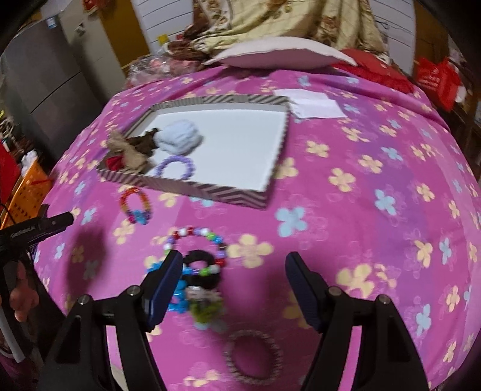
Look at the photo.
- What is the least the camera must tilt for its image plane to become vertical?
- about 54°
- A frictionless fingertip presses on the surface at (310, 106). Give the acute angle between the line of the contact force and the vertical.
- about 11°
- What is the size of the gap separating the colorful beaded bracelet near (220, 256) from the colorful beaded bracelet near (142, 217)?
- about 1.9 inches
